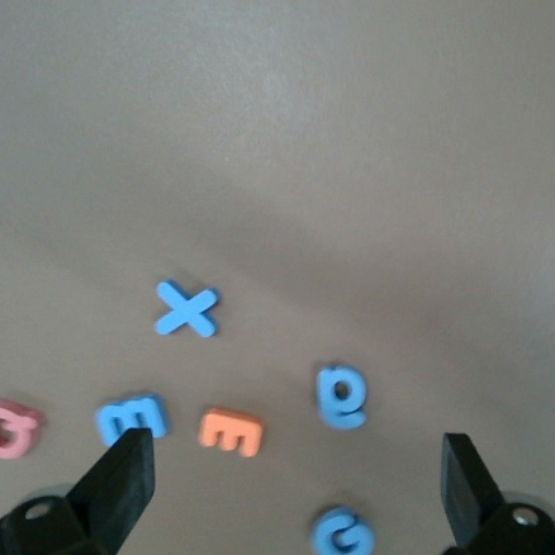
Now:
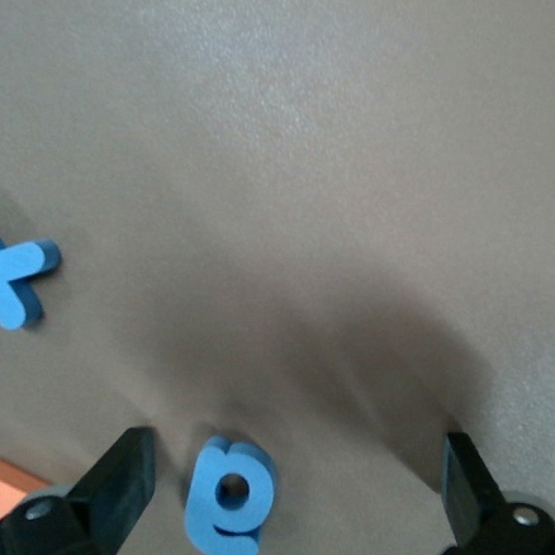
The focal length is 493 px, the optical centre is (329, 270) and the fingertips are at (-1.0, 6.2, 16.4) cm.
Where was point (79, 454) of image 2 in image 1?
[256, 396]
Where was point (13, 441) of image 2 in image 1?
[222, 395]
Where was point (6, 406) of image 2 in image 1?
[214, 378]
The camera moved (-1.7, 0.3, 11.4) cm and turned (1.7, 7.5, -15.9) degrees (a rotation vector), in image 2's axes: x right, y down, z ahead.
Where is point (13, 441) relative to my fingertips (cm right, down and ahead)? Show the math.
Match in image 1: (222, 395)
Lens distortion: small
Without the rotation = (222, 395) rotated by (-1.7, -7.5, 15.9) degrees = (117, 371)
Shift in x = 117 - 13 = 104 px
Pixels from centre = 117 - 329 = -212 px
Depth = (focal length · move right - pixels from centre · move ahead) / shift = (493 · (-1.7) - (-212) · 11.4) / 104 = (-838.1 - (-2416.8)) / 104 = 1578.7 / 104 = 15.2 cm
Right of the camera ≈ -9.9 cm
Down from the camera ≈ 5.4 cm
Offset = (right, down, depth) - fingertips = (-9.9, 5.4, 15.2) - (-1.0, 6.2, 16.4) = (-8.9, -0.8, -1.2) cm
Is that point where the fingertips would close? no
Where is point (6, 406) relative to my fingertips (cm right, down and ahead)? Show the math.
Match in image 1: (214, 378)
Lens distortion: small
Without the rotation = (214, 378) rotated by (-1.7, -7.5, 15.9) degrees = (114, 352)
Shift in x = 114 - 6 = 108 px
Pixels from centre = 114 - 329 = -215 px
Depth = (focal length · move right - pixels from centre · move ahead) / shift = (493 · (-1.7) - (-215) · 11.4) / 108 = (-838.1 - (-2451)) / 108 = 1612.9 / 108 = 14.9 cm
Right of the camera ≈ -9.9 cm
Down from the camera ≈ 4.2 cm
Offset = (right, down, depth) - fingertips = (-9.9, 4.2, 14.9) - (-1.0, 6.2, 16.4) = (-8.9, -2.0, -1.5) cm
Is that point where the fingertips would close? no
